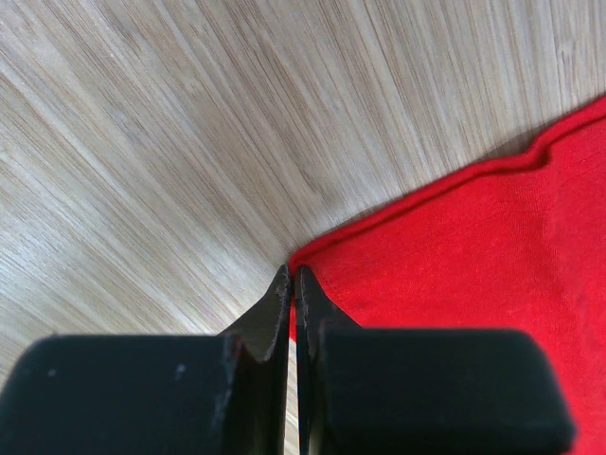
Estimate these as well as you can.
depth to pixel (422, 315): 0.173 m.
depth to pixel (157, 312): 0.156 m.
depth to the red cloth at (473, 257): 0.155 m.
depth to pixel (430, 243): 0.149 m.
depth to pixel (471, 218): 0.144 m.
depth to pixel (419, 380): 0.032 m.
